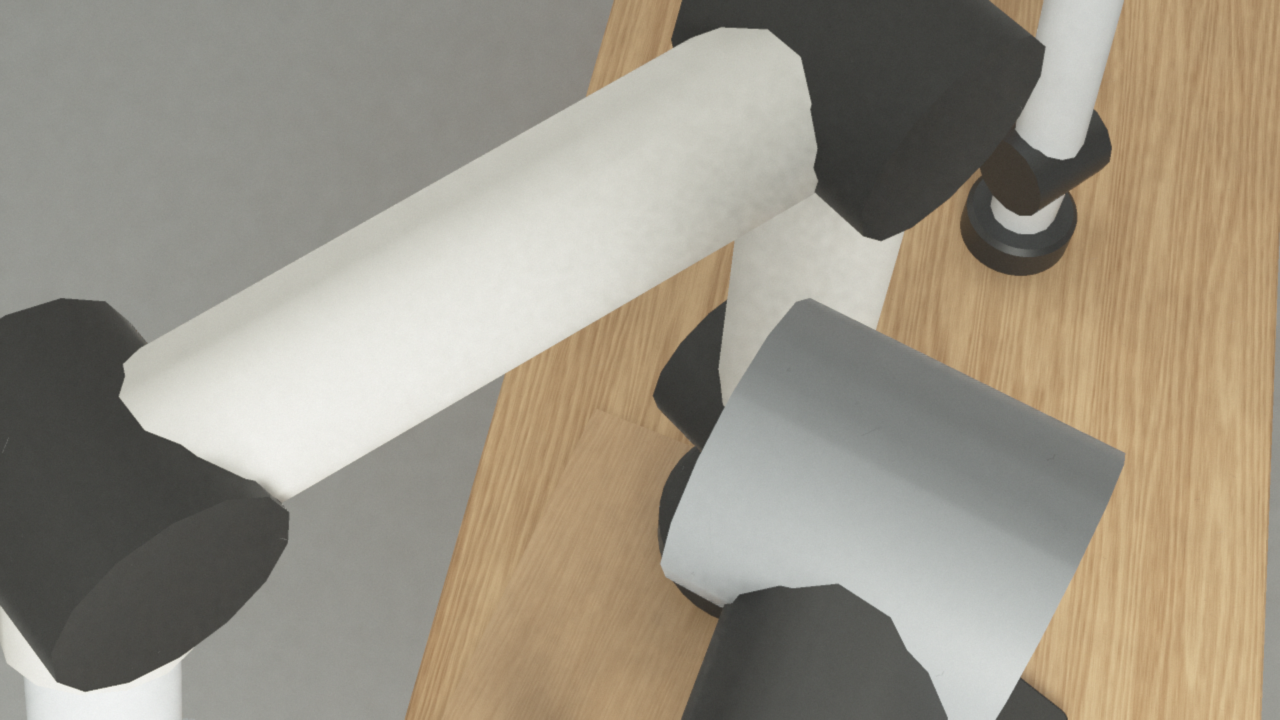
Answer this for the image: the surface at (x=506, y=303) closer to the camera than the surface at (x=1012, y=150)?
Yep.
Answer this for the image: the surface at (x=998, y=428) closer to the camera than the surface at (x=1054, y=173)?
Yep.
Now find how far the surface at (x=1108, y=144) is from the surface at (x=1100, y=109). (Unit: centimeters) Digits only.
17.4
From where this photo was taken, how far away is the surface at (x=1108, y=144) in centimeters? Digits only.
116.1
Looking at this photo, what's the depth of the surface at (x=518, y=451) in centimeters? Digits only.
117.0
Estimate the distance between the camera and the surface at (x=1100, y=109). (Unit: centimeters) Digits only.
132.3
